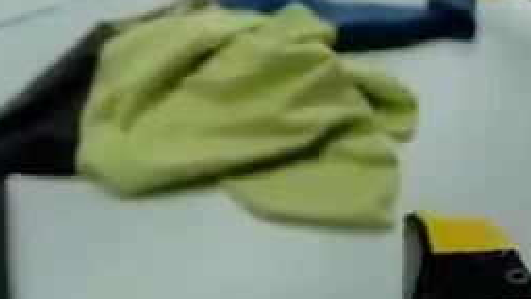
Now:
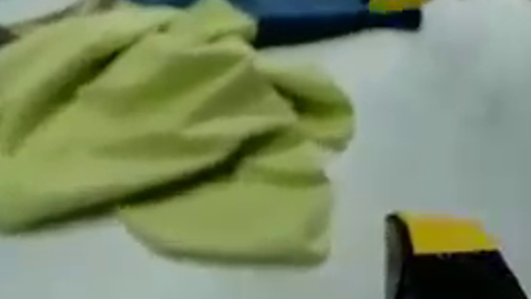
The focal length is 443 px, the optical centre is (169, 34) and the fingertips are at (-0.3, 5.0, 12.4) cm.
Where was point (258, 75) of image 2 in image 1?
[340, 73]
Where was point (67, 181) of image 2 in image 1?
[178, 156]
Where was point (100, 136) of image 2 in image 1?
[205, 119]
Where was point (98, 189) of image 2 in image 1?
[206, 163]
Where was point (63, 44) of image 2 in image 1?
[166, 40]
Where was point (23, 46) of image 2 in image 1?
[128, 40]
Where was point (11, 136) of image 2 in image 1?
[127, 115]
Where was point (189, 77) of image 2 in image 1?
[282, 72]
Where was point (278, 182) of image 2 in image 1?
[358, 162]
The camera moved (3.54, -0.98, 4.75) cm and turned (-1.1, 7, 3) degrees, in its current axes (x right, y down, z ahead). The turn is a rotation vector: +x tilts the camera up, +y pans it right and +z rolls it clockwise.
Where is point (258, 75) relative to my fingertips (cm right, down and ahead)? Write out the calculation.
Match in image 1: (340, 73)
Lens distortion: too large to triangulate
Depth ≈ 29.2 cm
Right of the camera = (x - centre x) × depth / focal length = (258 - 169) × 29.2 / 443 = 5.9 cm
Down from the camera = (y - centre y) × depth / focal length = (75 - 34) × 29.2 / 443 = 2.7 cm
From the fingertips = (right, down, depth) - fingertips = (5.9, 2.7, 29.2) - (-0.3, 5.0, 12.4) = (6.2, -2.3, 16.8) cm
Between the fingers? no
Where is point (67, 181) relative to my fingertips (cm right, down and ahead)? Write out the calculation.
Match in image 1: (178, 156)
Lens distortion: too large to triangulate
Depth ≈ 25.0 cm
Right of the camera ≈ -6.1 cm
Down from the camera ≈ 8.8 cm
From the fingertips = (right, down, depth) - fingertips = (-6.1, 8.8, 25.0) - (-0.3, 5.0, 12.4) = (-5.8, 3.8, 12.6) cm
Between the fingers? no
